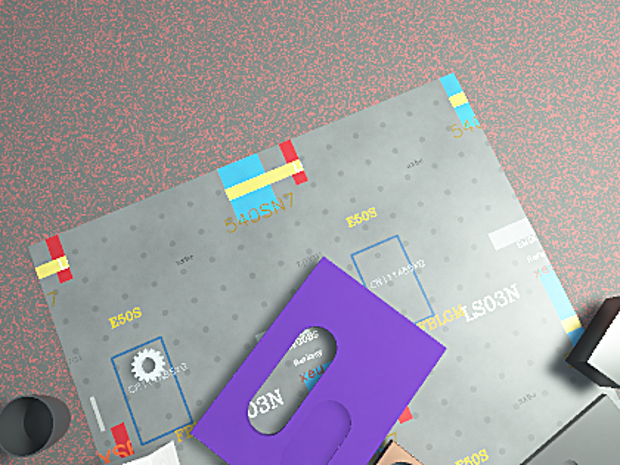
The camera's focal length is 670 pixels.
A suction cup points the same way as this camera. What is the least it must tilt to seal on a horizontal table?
around 10 degrees
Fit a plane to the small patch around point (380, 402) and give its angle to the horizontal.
around 0 degrees
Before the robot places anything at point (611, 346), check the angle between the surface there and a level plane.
around 0 degrees
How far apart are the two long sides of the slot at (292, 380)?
around 3.8 cm
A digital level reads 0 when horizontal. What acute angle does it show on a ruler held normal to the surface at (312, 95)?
around 90 degrees
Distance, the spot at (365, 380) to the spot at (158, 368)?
around 18.5 cm
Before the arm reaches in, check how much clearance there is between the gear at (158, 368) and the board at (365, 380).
around 5.3 cm
